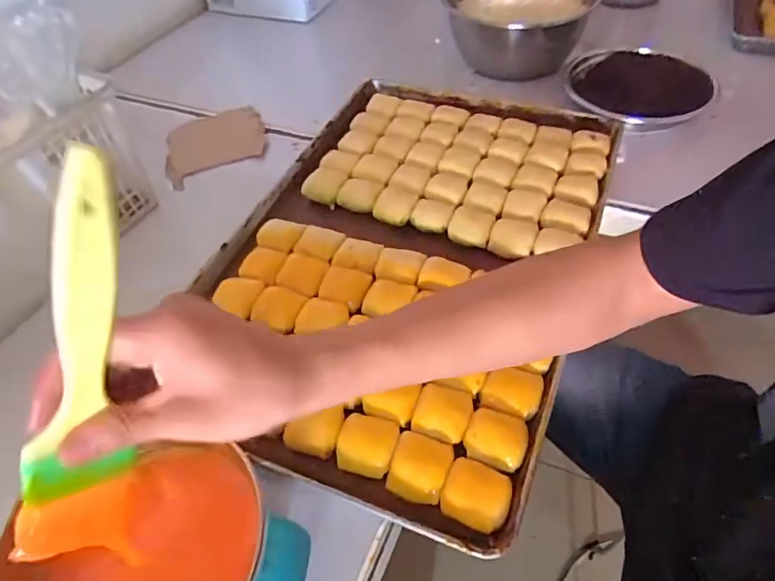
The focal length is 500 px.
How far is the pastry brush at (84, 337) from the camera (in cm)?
22.8
